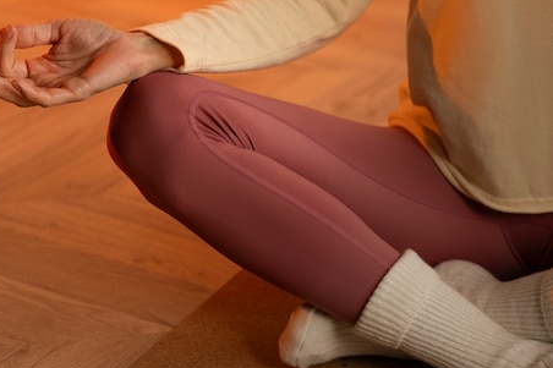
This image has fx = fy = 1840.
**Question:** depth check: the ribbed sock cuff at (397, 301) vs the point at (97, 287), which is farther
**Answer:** the point at (97, 287)

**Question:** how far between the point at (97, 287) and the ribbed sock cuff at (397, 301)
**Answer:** roughly 0.43m

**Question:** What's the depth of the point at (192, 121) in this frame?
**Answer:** roughly 1.79m

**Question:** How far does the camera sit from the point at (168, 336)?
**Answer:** roughly 1.97m

